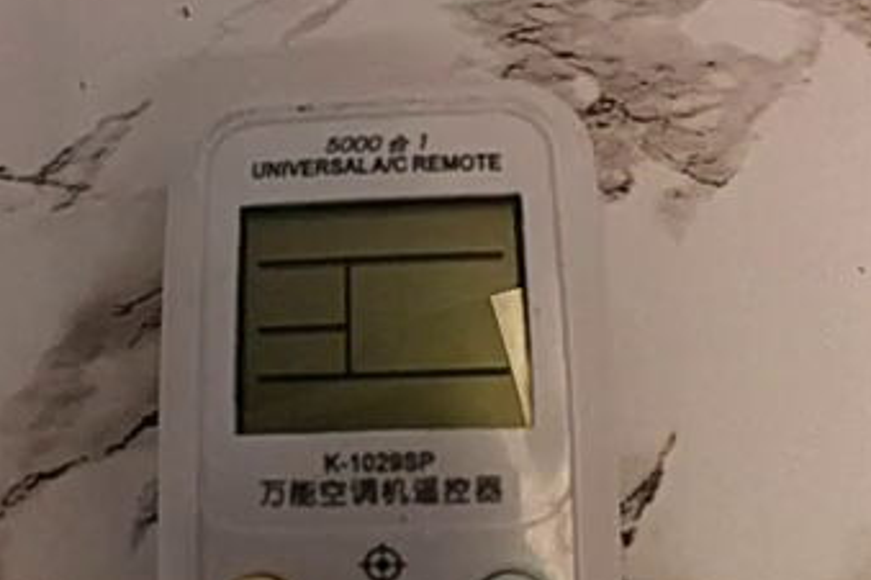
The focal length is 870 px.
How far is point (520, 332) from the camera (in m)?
0.09
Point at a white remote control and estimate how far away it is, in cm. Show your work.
Location: (394, 496)
Edge pixels: (163, 524), (615, 524)
Size in pixels = 615 - 163 = 452 px
Real size ≈ 4.4 cm
Distance = focal length · real size / size in pixels = 870 · 4.4 / 452 = 8.5 cm
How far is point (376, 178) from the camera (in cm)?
8.9
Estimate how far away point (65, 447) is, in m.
0.11
